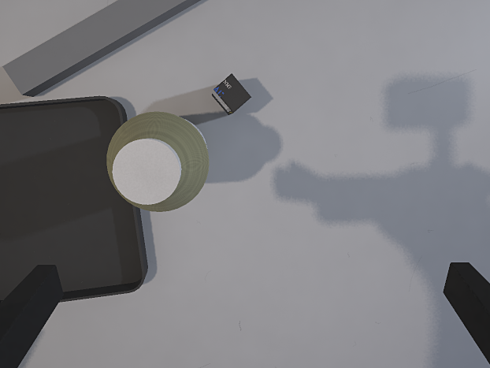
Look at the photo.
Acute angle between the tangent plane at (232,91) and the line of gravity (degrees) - 90°
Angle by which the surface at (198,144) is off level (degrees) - 64°
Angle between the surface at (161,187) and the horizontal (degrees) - 0°
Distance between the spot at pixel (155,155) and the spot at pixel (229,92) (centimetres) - 12.6 cm
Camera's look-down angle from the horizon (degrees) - 80°
